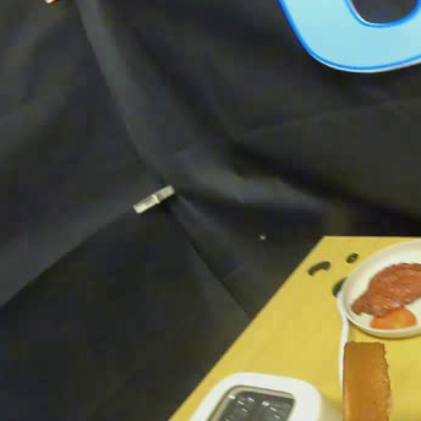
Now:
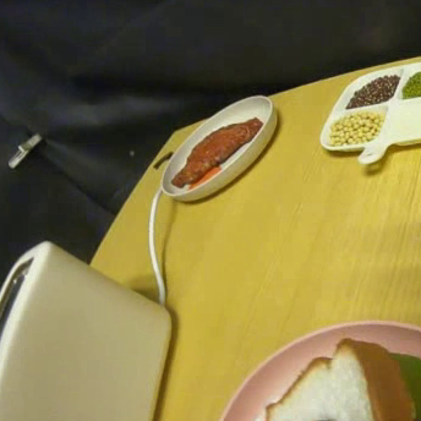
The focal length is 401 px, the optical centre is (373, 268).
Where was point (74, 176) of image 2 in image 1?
[197, 241]
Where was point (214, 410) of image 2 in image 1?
out of view
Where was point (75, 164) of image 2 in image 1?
[201, 229]
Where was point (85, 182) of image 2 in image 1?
[206, 250]
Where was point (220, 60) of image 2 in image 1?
[407, 187]
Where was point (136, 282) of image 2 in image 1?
hidden
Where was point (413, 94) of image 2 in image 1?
out of view
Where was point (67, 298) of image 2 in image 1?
out of view
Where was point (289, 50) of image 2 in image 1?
out of view
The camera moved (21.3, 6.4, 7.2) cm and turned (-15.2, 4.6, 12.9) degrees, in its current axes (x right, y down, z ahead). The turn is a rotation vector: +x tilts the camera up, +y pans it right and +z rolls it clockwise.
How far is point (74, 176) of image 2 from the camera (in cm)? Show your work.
In image 1: (197, 241)
Lens distortion: too large to triangulate
Estimated depth ≈ 81.4 cm
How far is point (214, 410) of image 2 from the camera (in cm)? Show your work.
In image 1: out of view, so can't triangulate
Estimated depth ≈ 28.7 cm
